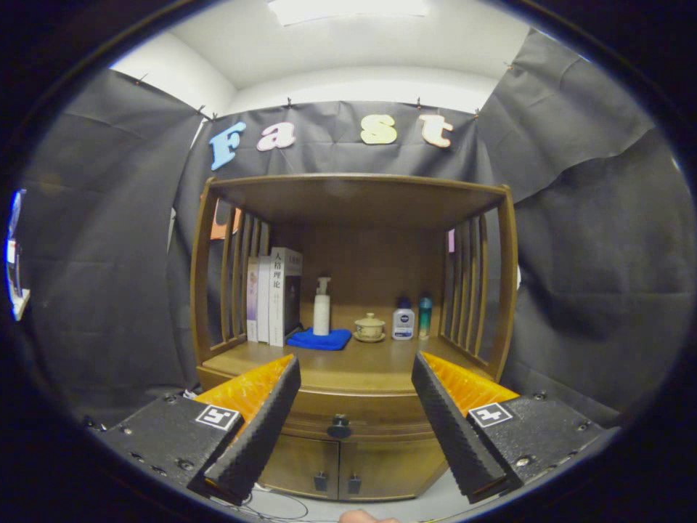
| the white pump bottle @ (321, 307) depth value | 24.7 inches |
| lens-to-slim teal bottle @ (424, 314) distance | 24.7 inches |
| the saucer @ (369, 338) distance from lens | 23.3 inches |
